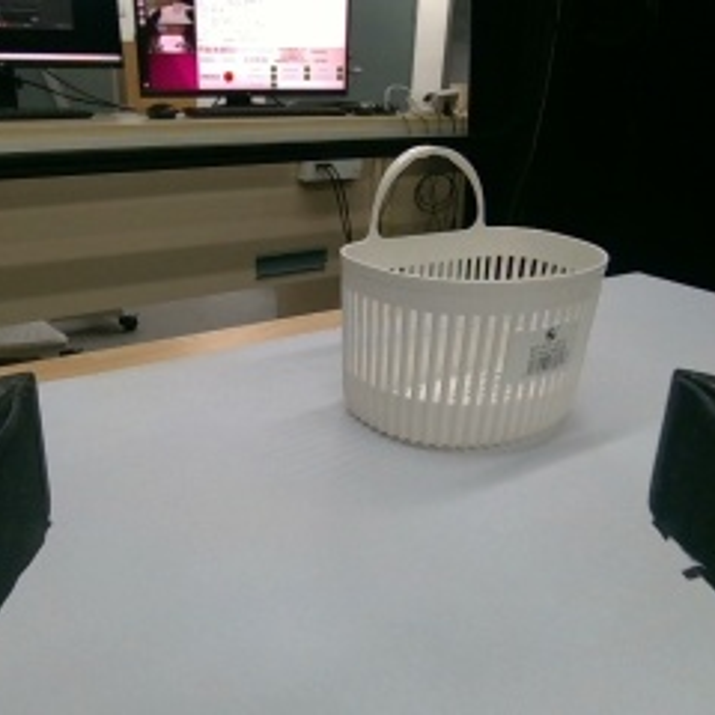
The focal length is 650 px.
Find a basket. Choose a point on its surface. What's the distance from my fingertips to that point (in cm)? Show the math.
Where the fingertips would meet: pixel (333, 400), depth ≈ 11.4 cm
Basket: pixel (472, 299), depth ≈ 32.4 cm
Ahead = object depth − fingertip depth = 32.4 − 11.4 = 21.0 cm
Right of the fingertips ≈ 8.7 cm
Down from the fingertips ≈ -3.7 cm
Total distance = √(ahead² + right² + down²) = √(21.0² + 8.7² + (-3.7)²) = 23.0 cm
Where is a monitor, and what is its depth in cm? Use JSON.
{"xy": [236, 52], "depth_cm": 177.8}
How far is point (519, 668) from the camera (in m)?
0.226
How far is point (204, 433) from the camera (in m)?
0.385
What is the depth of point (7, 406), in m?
0.080
